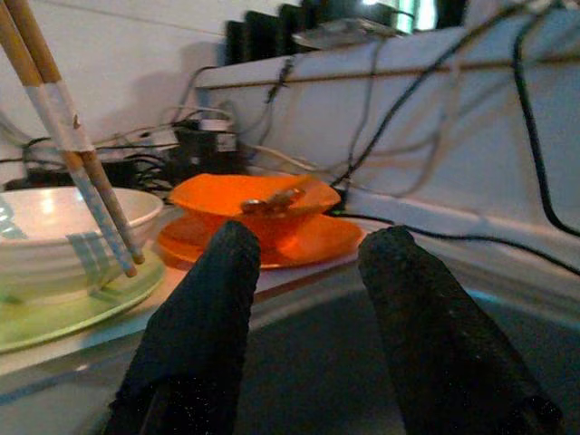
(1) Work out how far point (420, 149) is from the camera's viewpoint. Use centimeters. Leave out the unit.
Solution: 43.8
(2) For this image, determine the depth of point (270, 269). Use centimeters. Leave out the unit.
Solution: 34.9
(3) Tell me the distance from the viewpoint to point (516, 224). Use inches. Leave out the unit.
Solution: 14.8
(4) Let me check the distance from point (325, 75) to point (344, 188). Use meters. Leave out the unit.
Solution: 0.169
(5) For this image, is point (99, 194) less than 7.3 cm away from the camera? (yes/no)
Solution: No.
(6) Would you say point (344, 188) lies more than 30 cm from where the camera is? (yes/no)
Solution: Yes.
